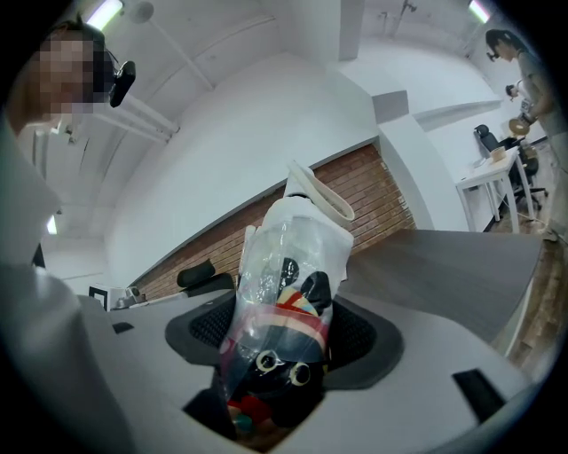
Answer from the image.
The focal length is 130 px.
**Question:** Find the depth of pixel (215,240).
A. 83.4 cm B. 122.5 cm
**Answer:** B

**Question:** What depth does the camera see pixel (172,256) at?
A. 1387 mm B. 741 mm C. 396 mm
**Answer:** A

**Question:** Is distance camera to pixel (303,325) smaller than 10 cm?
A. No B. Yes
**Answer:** B

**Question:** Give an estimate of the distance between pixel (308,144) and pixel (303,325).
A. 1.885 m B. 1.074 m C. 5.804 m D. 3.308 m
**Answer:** B

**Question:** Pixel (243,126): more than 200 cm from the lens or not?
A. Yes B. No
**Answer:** B

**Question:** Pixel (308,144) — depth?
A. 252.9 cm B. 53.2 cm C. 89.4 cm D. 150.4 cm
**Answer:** C

